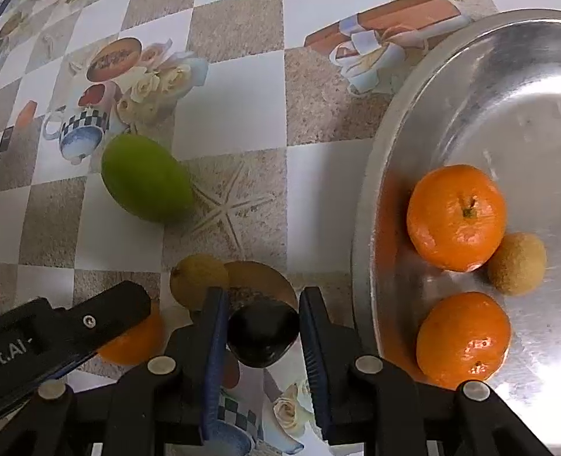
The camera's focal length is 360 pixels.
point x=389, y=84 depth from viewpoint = 6.5 inches
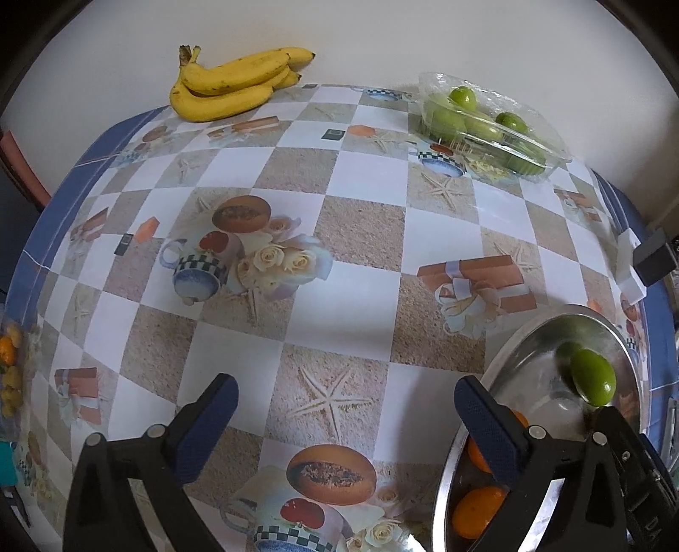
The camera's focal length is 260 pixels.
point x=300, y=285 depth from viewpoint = 6.8 inches
